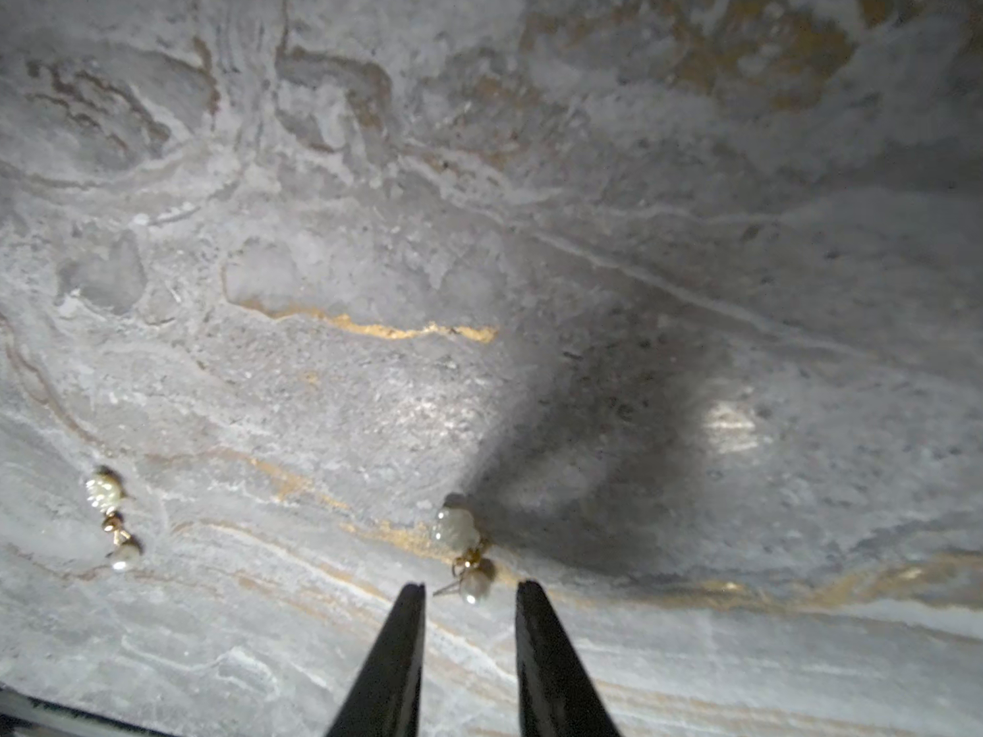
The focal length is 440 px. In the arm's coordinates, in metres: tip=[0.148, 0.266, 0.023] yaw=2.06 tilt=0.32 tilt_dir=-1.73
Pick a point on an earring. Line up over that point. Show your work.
Earring: pixel (456, 525)
Going straight down, the gripper lands at: (497, 551)
Gap right in the image: about -0.011 m
Gap up in the image: about 0.006 m
Image right, in the arm's axes = (cos(yaw), sin(yaw)) = (cos(2.06), sin(2.06)) = (-0.470, 0.883)
Image up, in the arm's axes = (-sin(yaw), cos(yaw)) = (-0.883, -0.470)
Move = gap right * image right + gap up * image up = -0.011 * (-0.470, 0.883) + 0.006 * (-0.883, -0.470) = (0.000, -0.013) m
New position = tip + move = (0.148, 0.266) + (0.000, -0.013) = (0.148, 0.253) m
Length of the move = sqrt(0.000^2 + (-0.013)^2) = 0.013 m
Lined up before the move (within 0.02 m)? 0.013 < 0.02, so yes
